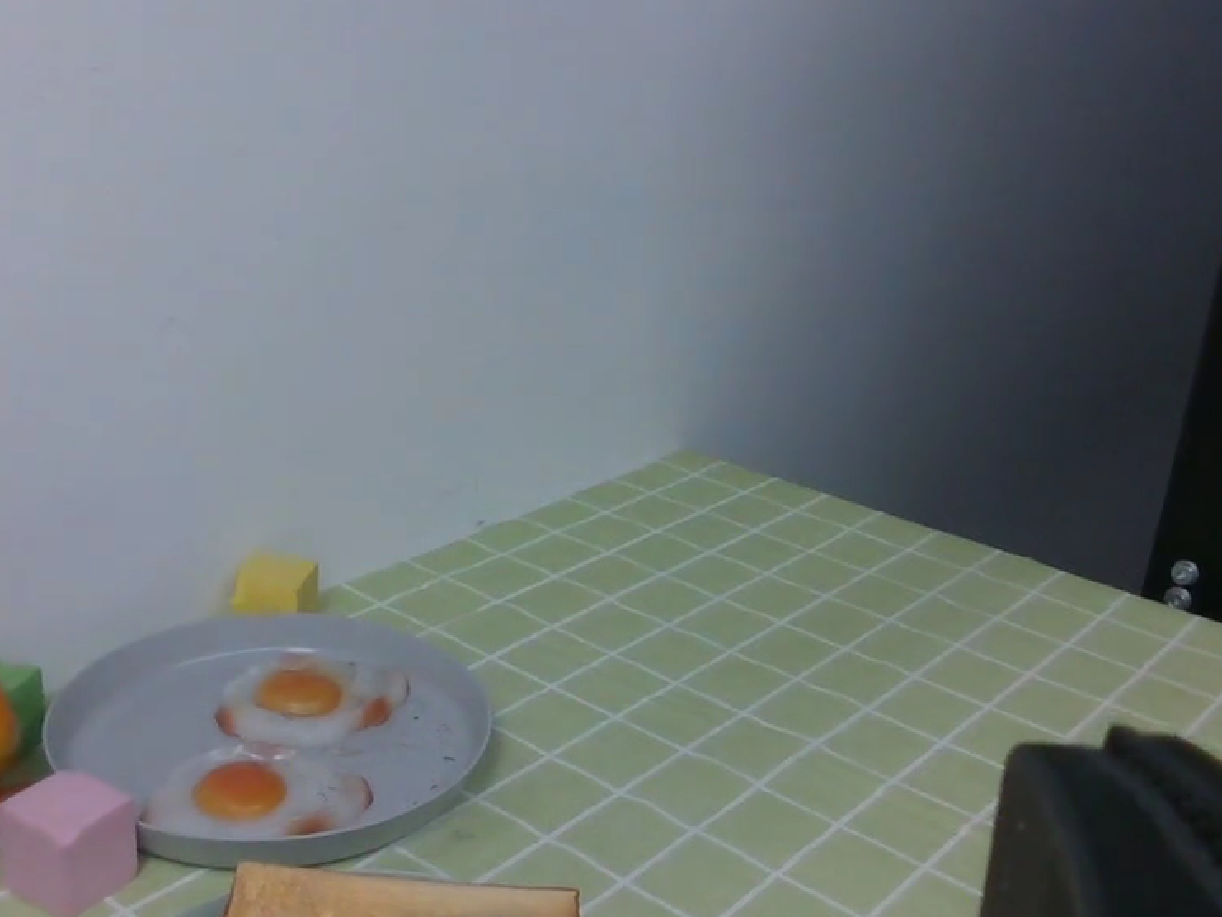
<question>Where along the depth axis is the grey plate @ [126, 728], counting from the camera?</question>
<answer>67.9 cm</answer>
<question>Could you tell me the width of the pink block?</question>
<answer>5.4 cm</answer>
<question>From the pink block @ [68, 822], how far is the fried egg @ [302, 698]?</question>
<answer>17.4 cm</answer>
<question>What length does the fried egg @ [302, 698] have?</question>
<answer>8.2 cm</answer>
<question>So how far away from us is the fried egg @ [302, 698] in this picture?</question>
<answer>70.6 cm</answer>
